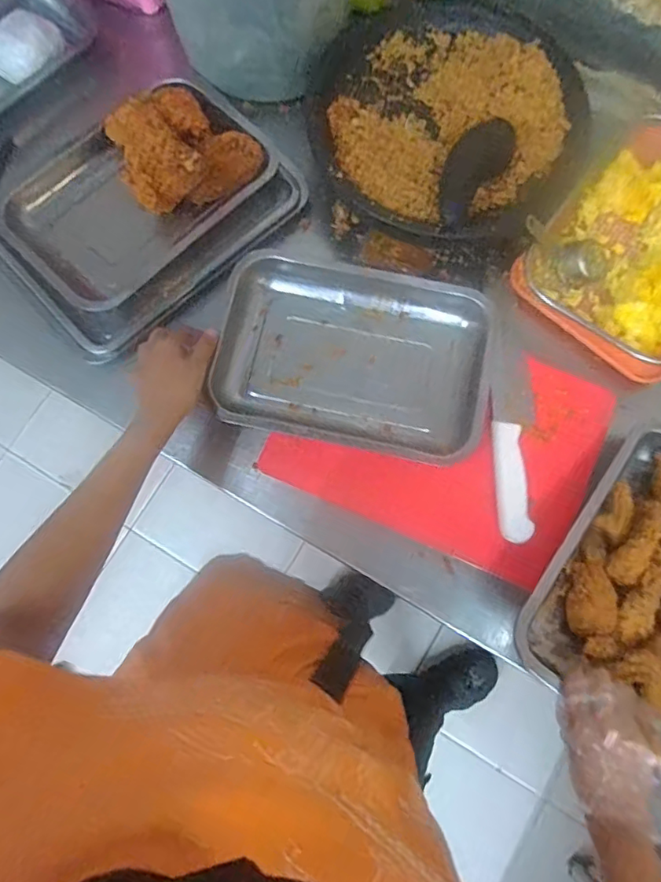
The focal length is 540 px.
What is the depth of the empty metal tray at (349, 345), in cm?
61.8
